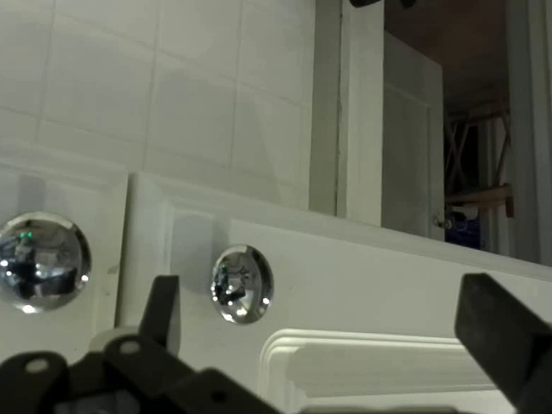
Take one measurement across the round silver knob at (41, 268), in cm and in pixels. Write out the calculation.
True size ≈ 3.1 cm
Endpoints: (23, 214), (54, 308)
Size in the image = √((54 - 23)² + (308 - 214)²) = 99 px
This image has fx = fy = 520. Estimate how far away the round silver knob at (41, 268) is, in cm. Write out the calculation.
Depth = focal length × true size / size in the image = 520 × 3.1 / 99 = 16.3 cm
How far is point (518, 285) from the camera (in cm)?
39.3
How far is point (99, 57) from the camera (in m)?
0.533
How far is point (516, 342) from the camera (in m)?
0.130
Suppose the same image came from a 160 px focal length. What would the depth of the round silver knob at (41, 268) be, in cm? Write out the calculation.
Depth = focal length × true size / size in the image = 160 × 3.1 / 99 = 5.0 cm
